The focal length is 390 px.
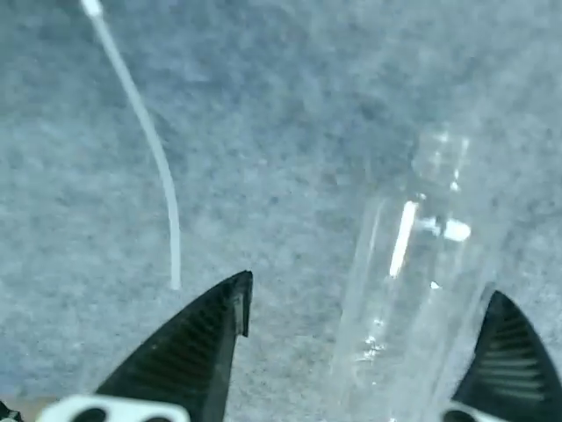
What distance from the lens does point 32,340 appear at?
182 mm

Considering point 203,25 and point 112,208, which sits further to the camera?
point 112,208

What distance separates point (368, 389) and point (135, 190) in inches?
5.41

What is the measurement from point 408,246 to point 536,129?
0.059 metres

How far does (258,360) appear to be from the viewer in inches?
7.21

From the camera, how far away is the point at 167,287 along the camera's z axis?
16.7cm

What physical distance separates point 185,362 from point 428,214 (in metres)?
0.102

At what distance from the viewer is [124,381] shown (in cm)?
7.6

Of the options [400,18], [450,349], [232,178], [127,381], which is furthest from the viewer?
[450,349]

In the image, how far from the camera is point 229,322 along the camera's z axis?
0.338ft

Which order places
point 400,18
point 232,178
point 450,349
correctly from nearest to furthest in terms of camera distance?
point 400,18
point 232,178
point 450,349

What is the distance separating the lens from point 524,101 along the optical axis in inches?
5.10

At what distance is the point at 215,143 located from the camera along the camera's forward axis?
5.48 inches

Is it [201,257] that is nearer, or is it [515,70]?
[515,70]

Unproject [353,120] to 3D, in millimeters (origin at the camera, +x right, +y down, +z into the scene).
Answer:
(21, -31, 134)

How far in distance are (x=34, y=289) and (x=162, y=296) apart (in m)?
0.055

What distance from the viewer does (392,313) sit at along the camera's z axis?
0.550 ft

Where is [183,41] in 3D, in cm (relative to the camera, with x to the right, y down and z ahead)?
(-3.4, -5.4, 12.6)

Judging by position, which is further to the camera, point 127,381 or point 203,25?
point 203,25

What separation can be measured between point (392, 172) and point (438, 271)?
47mm

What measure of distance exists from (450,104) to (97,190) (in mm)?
130

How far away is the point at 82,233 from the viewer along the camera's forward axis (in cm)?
15.8

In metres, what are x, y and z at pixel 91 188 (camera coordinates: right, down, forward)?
(-0.075, -0.009, 0.149)
